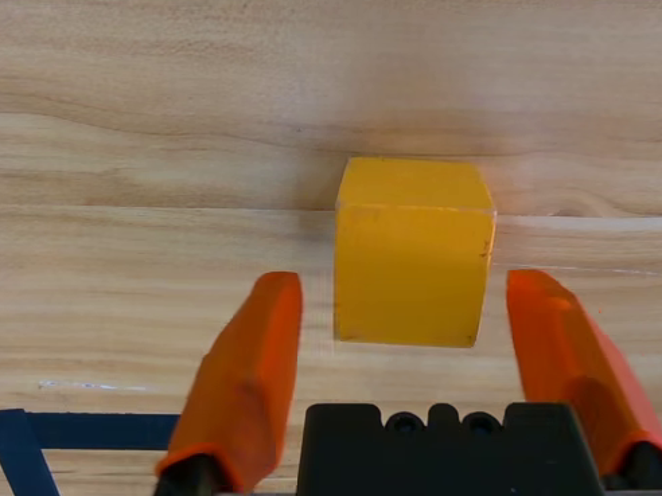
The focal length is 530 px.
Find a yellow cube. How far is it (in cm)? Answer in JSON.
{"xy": [415, 221], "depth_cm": 12.4}
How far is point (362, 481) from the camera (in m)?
0.070
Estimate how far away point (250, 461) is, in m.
0.094
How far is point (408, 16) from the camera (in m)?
0.139
